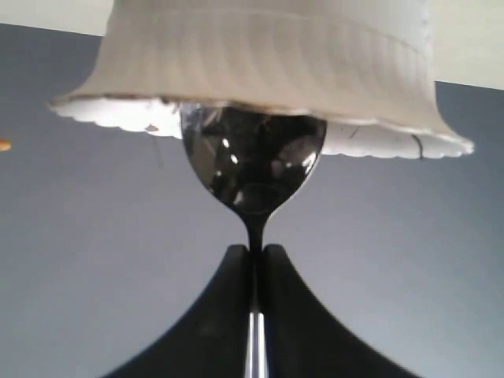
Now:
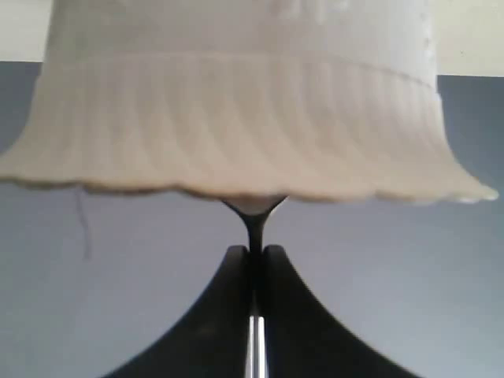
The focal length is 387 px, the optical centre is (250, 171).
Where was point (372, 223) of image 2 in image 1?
[324, 207]
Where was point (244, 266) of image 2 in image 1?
on the gripper
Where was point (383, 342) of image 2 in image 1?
hidden
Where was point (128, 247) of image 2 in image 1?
[81, 220]
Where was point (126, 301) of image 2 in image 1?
[76, 274]
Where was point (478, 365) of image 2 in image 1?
[408, 341]
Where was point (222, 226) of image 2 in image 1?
[180, 203]
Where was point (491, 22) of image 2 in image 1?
[460, 18]
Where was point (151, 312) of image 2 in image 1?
[102, 285]
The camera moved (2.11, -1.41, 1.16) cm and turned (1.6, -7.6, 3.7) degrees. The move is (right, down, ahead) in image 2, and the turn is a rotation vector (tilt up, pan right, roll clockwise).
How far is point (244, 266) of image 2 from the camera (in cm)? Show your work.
Match in image 1: it moves with the camera, so can't triangulate
Depth by eye ≈ 10.0 cm
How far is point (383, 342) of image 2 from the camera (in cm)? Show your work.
Match in image 1: hidden, so can't triangulate
Depth by eye ≈ 61.5 cm
